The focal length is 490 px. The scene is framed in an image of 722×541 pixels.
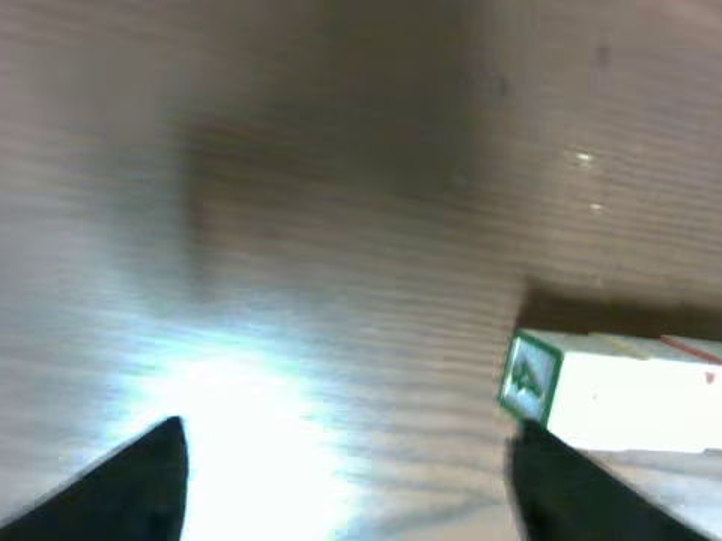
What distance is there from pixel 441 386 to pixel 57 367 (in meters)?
0.123

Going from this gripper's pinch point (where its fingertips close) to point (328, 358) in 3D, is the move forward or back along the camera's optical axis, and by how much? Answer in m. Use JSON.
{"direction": "forward", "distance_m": 0.066}

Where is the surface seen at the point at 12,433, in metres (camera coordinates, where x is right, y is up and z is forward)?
(-0.105, -0.049, 0.143)

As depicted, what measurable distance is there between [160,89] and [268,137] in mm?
33

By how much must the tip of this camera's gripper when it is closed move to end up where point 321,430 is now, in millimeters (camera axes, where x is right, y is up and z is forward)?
(-11, -20, 69)

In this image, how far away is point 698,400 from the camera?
0.158m

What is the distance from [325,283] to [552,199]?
84 mm

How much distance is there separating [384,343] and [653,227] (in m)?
0.109

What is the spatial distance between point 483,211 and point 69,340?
0.136 meters

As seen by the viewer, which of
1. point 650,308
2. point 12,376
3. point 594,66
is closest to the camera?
point 12,376

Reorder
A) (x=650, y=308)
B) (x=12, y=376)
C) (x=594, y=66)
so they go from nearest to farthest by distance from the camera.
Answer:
(x=12, y=376), (x=594, y=66), (x=650, y=308)

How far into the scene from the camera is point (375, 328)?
0.163 m

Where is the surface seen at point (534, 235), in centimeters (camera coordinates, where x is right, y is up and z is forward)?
(6.0, 1.2, 17.0)

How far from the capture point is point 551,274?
17.4 centimetres

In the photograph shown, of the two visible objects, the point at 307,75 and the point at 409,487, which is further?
the point at 409,487

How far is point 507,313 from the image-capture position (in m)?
0.173

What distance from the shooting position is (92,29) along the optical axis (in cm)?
13.2

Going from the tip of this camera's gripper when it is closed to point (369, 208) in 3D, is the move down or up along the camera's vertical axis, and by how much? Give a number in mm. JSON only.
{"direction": "up", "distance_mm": 54}

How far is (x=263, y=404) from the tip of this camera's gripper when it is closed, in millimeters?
70

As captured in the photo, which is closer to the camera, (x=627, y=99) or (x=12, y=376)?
(x=12, y=376)

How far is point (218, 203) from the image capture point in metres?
0.146

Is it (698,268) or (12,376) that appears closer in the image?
(12,376)

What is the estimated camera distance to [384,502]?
174 millimetres

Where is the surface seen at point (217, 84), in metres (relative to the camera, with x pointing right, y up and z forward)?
(-0.042, 0.054, 0.141)

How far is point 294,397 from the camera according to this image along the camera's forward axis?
0.526ft

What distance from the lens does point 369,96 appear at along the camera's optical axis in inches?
5.94

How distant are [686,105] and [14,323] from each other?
23.3 cm
